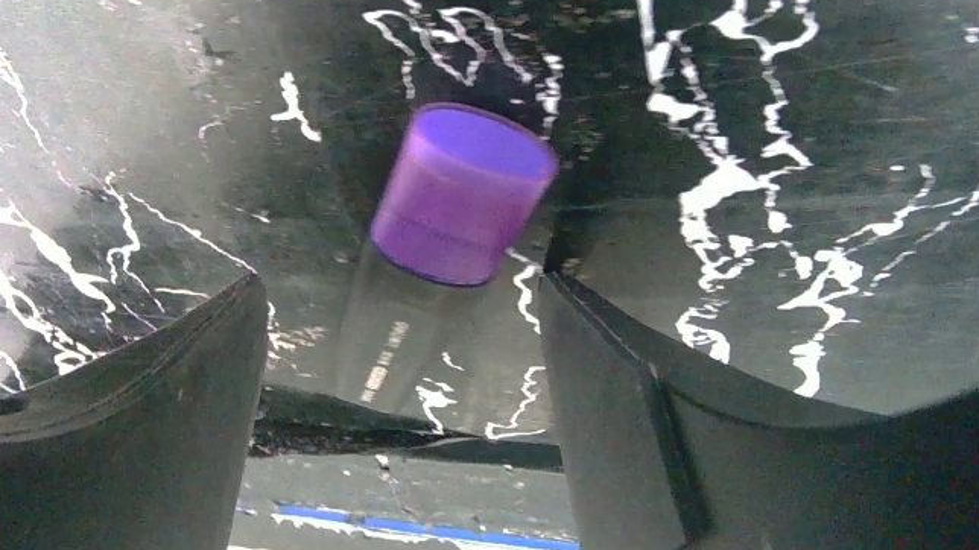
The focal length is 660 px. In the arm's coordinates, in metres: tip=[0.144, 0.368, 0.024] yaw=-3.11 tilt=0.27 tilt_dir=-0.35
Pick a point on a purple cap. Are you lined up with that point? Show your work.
Purple cap: pixel (473, 173)
Where the gripper would land: (379, 282)
Gap right in the picture ≈ 0.019 m
Gap up in the picture ≈ 0.038 m
Picture right, in the arm's axes = (cos(yaw), sin(yaw)) = (cos(-3.11), sin(-3.11)) = (-1.000, -0.032)
Picture up, in the arm's axes = (-sin(yaw), cos(yaw)) = (0.032, -1.000)
Move = gap right × picture right + gap up × picture up = 0.019 × (-1.000, -0.032) + 0.038 × (0.032, -1.000) = (-0.018, -0.039) m
Target = tip + move = (0.144, 0.368) + (-0.018, -0.039) = (0.126, 0.329) m
Length of the move = √((-0.018)² + (-0.039)²) = 0.043 m
Lined up (within 0.02 m)? 0.043 ≥ 0.02, so no
